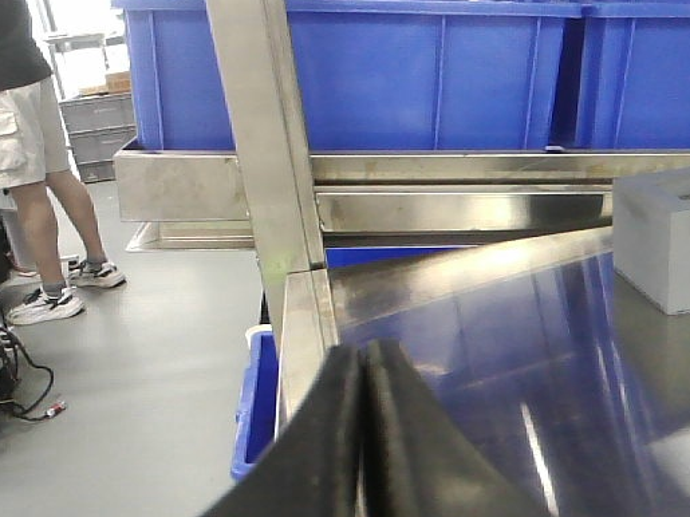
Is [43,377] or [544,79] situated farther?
[43,377]

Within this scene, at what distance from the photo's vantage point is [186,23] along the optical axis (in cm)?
65.1

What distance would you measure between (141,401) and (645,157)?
5.252 ft

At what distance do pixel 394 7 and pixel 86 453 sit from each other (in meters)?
1.48

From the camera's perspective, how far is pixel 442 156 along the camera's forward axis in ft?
2.17

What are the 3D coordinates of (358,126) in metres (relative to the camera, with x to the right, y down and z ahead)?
(0.014, -0.141, 0.697)

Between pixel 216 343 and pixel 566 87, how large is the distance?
162.3 cm

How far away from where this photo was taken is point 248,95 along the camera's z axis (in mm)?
584

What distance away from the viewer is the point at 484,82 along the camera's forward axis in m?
0.69

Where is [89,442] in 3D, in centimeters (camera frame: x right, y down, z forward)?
(-65.6, 47.2, 176.3)

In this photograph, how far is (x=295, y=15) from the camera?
640 mm

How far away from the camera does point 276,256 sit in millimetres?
634

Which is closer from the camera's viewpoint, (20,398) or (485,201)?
(485,201)

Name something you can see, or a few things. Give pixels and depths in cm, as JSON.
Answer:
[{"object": "floor bin", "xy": [256, 399], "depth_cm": 96.7}]

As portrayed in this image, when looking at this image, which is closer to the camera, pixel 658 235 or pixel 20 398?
pixel 658 235

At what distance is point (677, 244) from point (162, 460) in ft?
4.83

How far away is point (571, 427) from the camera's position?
0.36 meters

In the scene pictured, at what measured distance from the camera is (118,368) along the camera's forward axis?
208.5 centimetres
